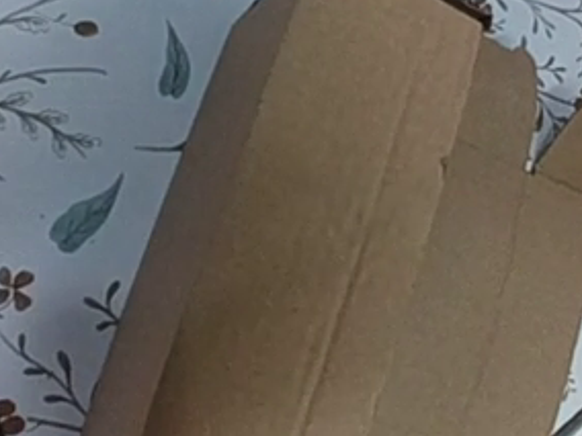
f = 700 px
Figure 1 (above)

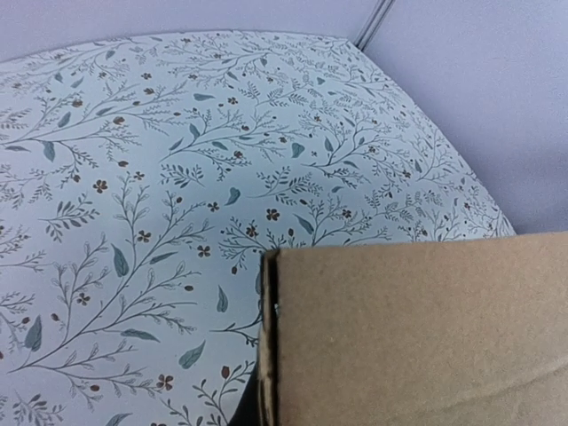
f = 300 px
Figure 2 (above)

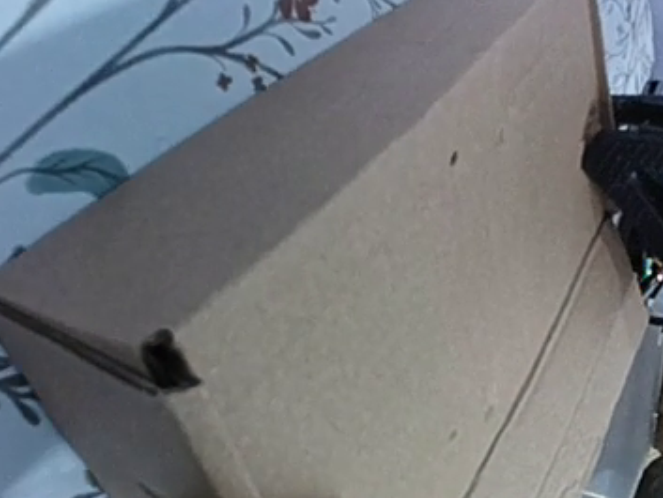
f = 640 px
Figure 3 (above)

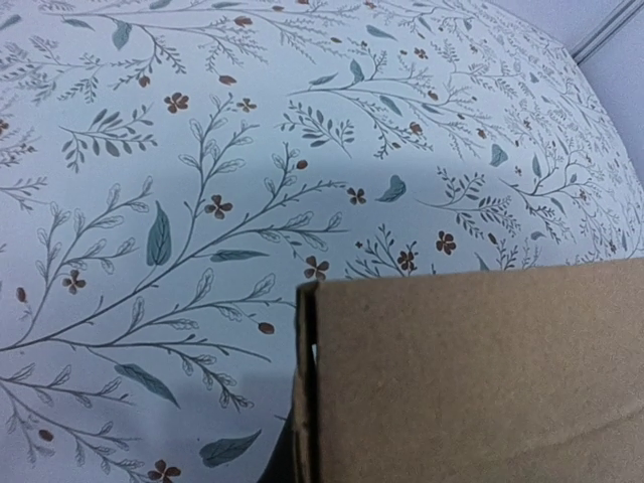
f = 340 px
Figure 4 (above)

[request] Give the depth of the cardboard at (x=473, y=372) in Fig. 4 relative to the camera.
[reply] 1.9 inches
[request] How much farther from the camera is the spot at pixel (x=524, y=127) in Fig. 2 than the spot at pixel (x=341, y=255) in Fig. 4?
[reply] 13.0 inches
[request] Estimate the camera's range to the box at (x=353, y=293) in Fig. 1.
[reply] 6.2 inches
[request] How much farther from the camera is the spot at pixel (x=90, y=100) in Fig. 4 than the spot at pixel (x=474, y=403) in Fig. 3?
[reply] 1.9 inches
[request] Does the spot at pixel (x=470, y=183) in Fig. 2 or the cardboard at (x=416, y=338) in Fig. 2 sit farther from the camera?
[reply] the spot at pixel (x=470, y=183) in Fig. 2
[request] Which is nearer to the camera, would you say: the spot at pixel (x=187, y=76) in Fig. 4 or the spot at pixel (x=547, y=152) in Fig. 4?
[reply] the spot at pixel (x=187, y=76) in Fig. 4
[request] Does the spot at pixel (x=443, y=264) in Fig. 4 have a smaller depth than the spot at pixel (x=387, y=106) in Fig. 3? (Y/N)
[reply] N
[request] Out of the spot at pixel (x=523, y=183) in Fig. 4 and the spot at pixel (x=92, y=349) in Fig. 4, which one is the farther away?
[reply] the spot at pixel (x=523, y=183) in Fig. 4
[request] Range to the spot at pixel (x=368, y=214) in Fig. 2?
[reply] 16.0 inches
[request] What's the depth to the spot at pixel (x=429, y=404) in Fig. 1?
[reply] 10.5 inches
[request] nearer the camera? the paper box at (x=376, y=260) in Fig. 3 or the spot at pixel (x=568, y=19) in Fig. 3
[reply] the paper box at (x=376, y=260) in Fig. 3
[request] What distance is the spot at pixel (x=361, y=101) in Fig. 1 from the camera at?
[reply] 6.2 inches
